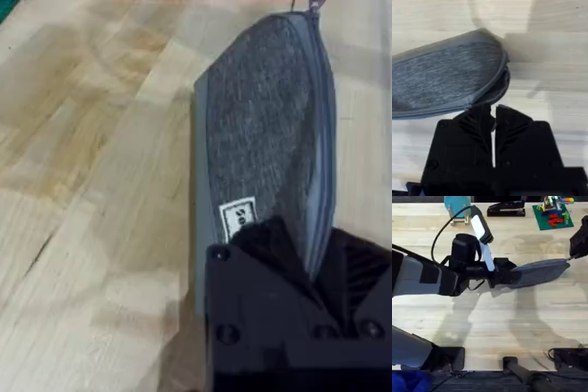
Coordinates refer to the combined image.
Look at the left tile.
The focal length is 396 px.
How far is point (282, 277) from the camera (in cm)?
14.9
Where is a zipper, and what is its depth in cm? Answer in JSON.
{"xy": [321, 120], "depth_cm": 18.5}
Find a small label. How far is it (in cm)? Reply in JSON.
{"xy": [235, 219], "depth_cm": 19.9}
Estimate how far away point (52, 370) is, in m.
0.200
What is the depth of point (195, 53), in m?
0.372
